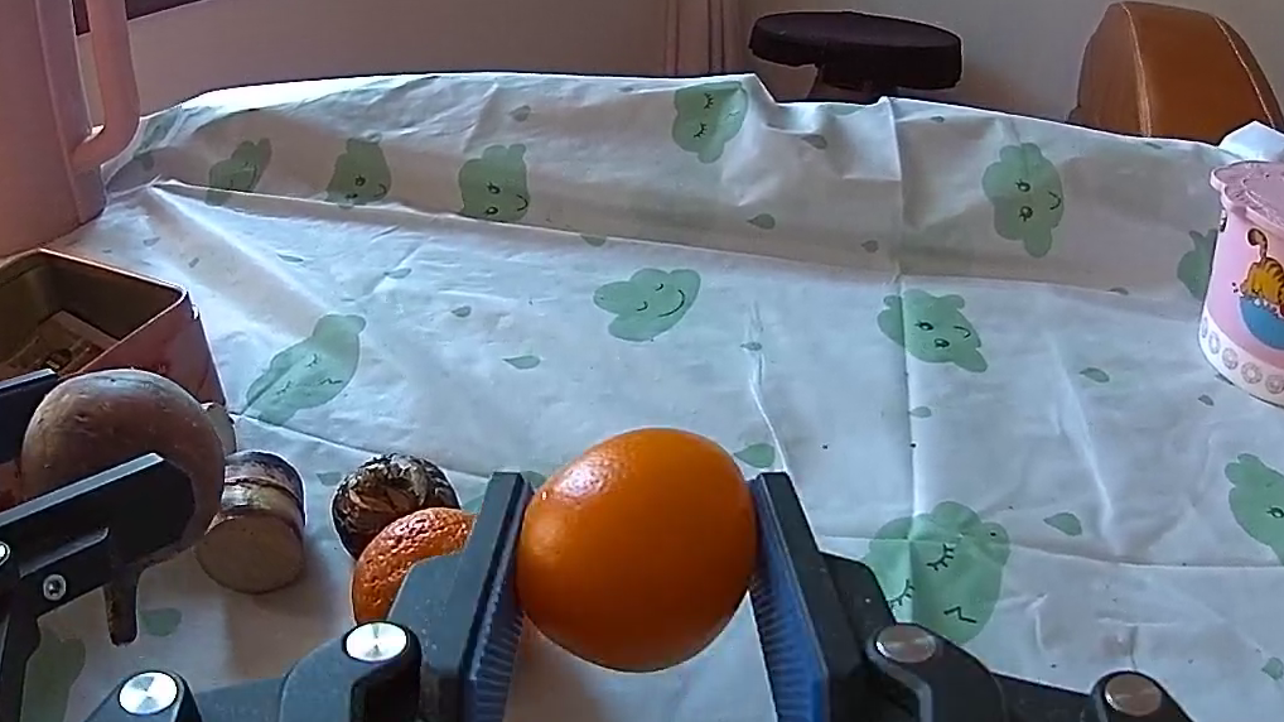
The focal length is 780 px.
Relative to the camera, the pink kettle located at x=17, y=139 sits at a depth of 39 cm.
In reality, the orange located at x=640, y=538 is 3 cm wide.
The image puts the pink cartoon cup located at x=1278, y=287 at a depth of 23 cm.
